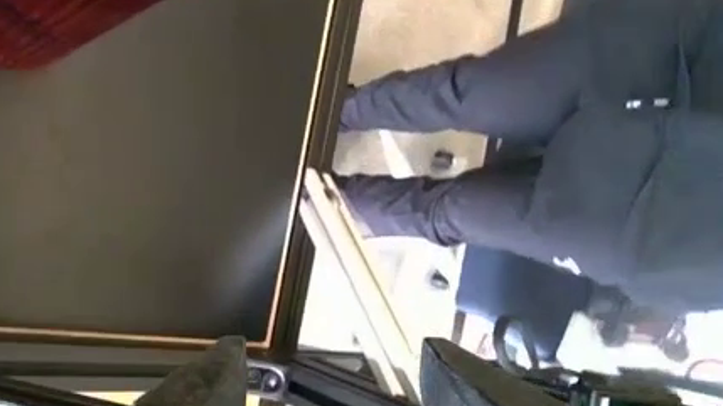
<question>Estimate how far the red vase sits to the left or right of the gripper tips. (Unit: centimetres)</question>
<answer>8.6 left</answer>
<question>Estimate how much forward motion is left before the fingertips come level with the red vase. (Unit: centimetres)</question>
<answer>7.5</answer>
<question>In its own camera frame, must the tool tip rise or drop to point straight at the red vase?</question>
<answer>up</answer>
